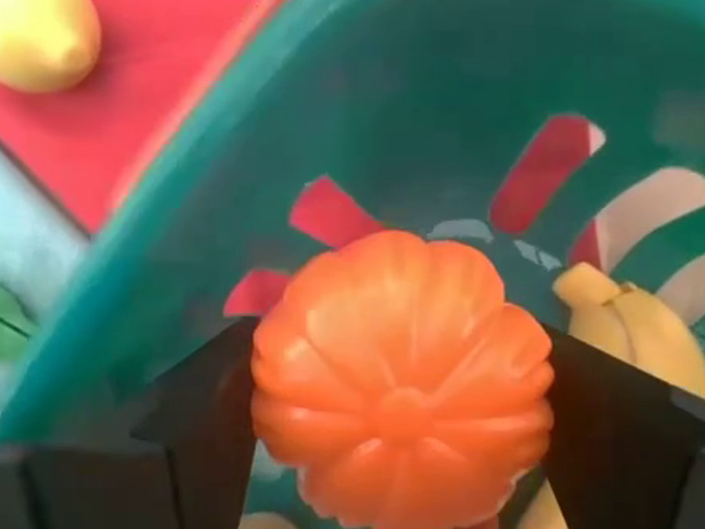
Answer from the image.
**From the camera's point of view, which is nearer: the yellow banana seen at (634, 337) or the spot at (554, 488)?**
The spot at (554, 488).

**From the camera's point of view, which is nearer: the spot at (42, 23) or the orange pumpkin seen at (402, 383)?**
The orange pumpkin seen at (402, 383).

**From the camera's point of view, which is nearer: the spot at (200, 154) or the spot at (104, 29)?**
The spot at (200, 154).

**From the camera's point of view, which is nearer: the spot at (115, 118) or the spot at (362, 459)?**
The spot at (362, 459).

